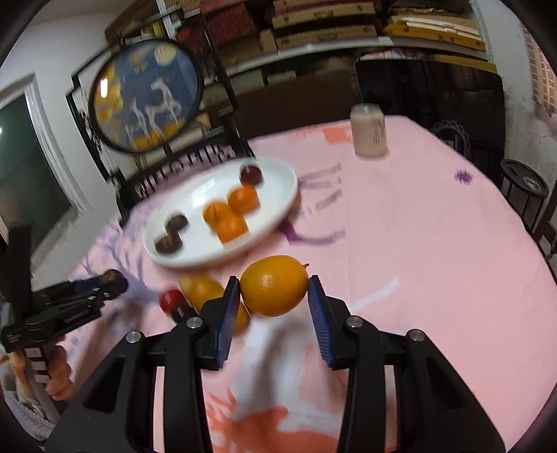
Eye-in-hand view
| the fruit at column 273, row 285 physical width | 3.8 centimeters |
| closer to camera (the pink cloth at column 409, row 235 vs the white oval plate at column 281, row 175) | The pink cloth |
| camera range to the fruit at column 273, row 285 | 10.9 centimeters |
